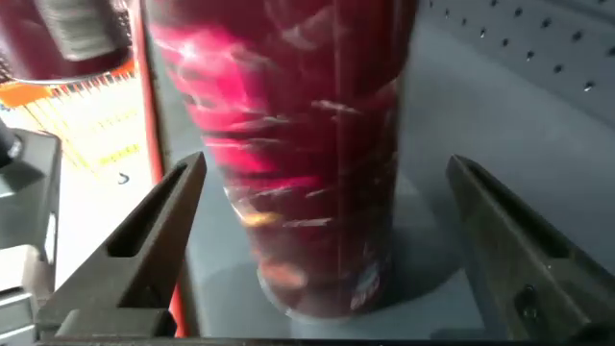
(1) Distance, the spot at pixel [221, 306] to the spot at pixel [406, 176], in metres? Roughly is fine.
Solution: ~0.15 m
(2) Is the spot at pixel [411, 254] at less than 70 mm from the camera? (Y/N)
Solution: N
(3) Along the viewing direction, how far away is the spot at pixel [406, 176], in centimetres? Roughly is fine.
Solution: ~22 cm
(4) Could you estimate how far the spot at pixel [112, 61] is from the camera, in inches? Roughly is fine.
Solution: ~7 in
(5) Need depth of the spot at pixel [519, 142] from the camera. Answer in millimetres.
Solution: ~234 mm
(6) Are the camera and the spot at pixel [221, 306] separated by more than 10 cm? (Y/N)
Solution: Y
